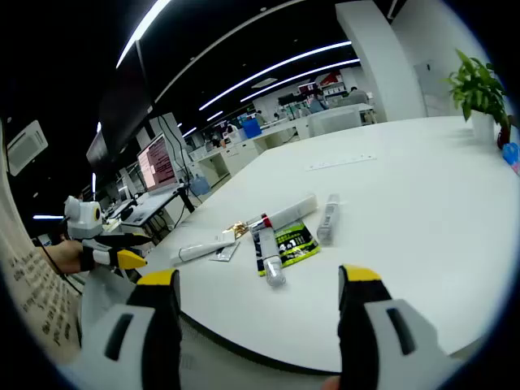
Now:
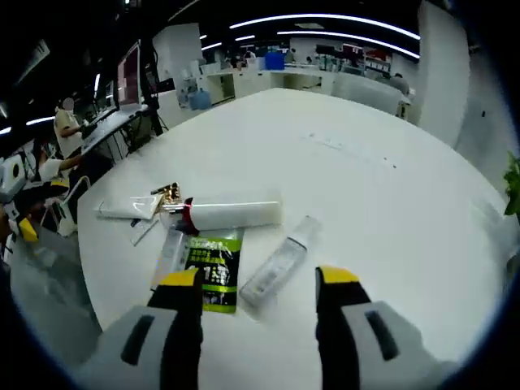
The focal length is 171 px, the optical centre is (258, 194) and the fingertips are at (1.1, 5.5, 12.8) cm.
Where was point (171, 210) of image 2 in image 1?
[253, 225]
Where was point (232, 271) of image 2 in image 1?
[306, 236]
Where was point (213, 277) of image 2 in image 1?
[298, 242]
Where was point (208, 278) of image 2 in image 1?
[295, 243]
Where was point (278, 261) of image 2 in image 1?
[327, 213]
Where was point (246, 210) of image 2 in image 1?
[298, 205]
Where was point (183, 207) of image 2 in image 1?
[261, 219]
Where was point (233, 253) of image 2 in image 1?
[302, 228]
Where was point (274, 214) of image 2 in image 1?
[313, 203]
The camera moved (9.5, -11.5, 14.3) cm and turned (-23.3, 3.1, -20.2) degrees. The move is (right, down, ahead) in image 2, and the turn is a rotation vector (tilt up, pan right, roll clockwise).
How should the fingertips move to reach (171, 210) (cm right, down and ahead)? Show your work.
Match in image 1: (253, 225)
Lens distortion: too large to triangulate
Depth ≈ 21.7 cm
Right of the camera ≈ -12.3 cm
Down from the camera ≈ 2.3 cm
From the fingertips = (right, down, depth) − fingertips = (-12.3, 2.3, 21.7) − (1.1, 5.5, 12.8) = (-13.4, -3.2, 8.9) cm
If I closed now, would that point be between the fingertips? no
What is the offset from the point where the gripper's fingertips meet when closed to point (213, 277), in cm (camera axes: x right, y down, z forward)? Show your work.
Match in image 1: (298, 242)
Lens distortion: large, but it mostly cancels out here
Corrected for the turn = (298, 242) rotated by (23.3, -3.1, 20.2) degrees = (281, 181)
Parallax in y = 181 − 277 = -96 px
Pixels from centre = 181 − 194 = -13 px
Depth = (focal length × move down − pixels from centre × move ahead) / parallax = (171 × (-11.5) − (-13) × 14.3) / (-96) = (-1966.5 − (-185.9)) / (-96) = -1780.6 / (-96) = 18.5 cm
Right of the camera ≈ -5.5 cm
Down from the camera ≈ 10.1 cm
From the fingertips = (right, down, depth) − fingertips = (-5.5, 10.1, 18.5) − (1.1, 5.5, 12.8) = (-6.6, 4.6, 5.7) cm
If I closed now, would that point be between the fingertips? no
